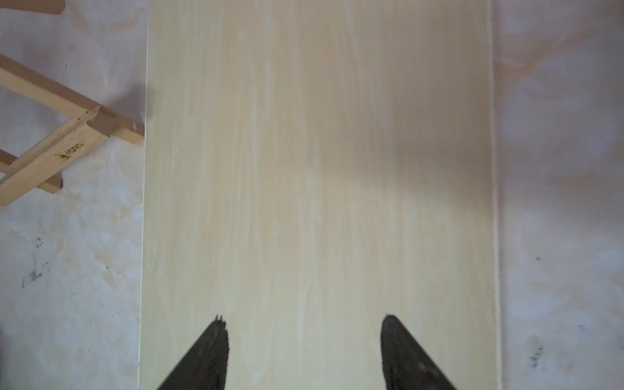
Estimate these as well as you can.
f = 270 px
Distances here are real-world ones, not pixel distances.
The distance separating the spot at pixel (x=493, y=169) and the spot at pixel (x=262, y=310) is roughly 191 mm.
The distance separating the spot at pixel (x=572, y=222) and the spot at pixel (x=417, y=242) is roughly 82 mm.
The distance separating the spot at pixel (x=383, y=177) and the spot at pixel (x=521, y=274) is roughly 94 mm.
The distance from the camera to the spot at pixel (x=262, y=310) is 227 mm.
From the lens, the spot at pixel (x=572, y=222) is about 157 mm away.
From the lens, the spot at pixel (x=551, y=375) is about 161 mm away.
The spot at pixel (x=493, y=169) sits 169 mm from the camera.
